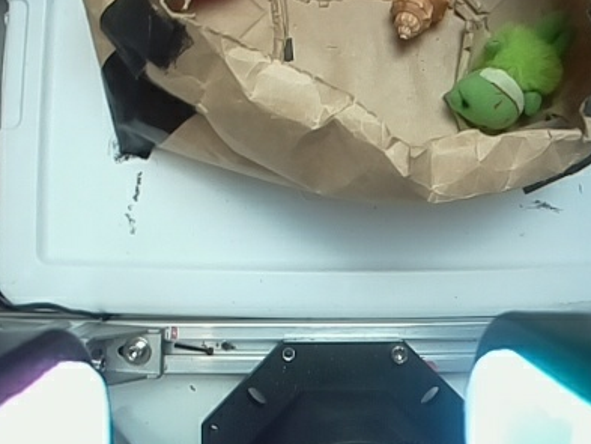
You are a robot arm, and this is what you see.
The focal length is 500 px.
What distance is the surface at <30, 0> from the camera at? No need to be exact. Reply in plain English.
0.28m or so.
From where this photo was taken, how far away is the surface at <554, 282>? No need to be exact. Reply in plain English.
The depth is 0.28m.
How far is the surface at <445, 56> from me, looking through this camera? No need to be exact. Reply in plain English.
0.29m or so.
How far off is the surface at <554, 282> from the surface at <378, 291>? No need to be exact. Reply in plain English.
About 0.10m.
What distance is the surface at <495, 286> from the camera at? No need to be exact. Reply in plain English.
Maybe 0.28m.
How far does the camera sit from the surface at <378, 291>? No need to be exact. Reply in plain English.
The surface at <378, 291> sits about 0.28m away.
The surface at <566, 157> or the surface at <220, 3>, farther from camera? Reply in plain English.
The surface at <220, 3> lies farther out.
